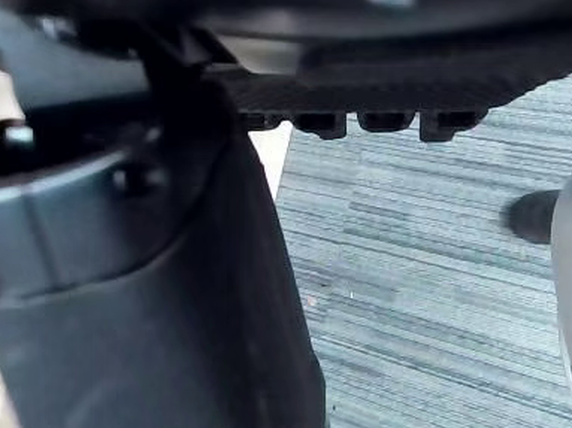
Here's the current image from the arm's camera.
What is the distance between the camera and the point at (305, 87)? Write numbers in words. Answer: Seventy-two millimetres.
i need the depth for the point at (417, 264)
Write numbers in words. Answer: Six hundred thirty-two millimetres.
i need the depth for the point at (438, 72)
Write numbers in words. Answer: Sixty-five millimetres.
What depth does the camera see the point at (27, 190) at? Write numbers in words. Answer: Forty-three millimetres.
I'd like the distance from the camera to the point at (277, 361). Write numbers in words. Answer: Sixty-two millimetres.
